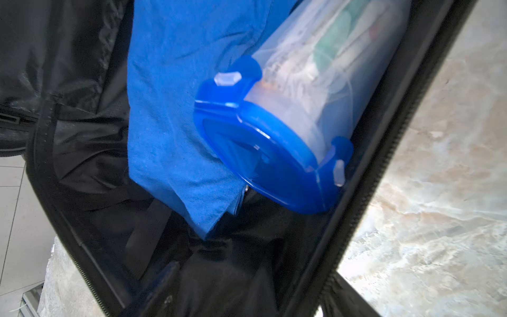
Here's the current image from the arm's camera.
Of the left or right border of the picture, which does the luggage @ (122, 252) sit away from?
right
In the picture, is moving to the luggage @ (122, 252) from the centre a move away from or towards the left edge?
towards
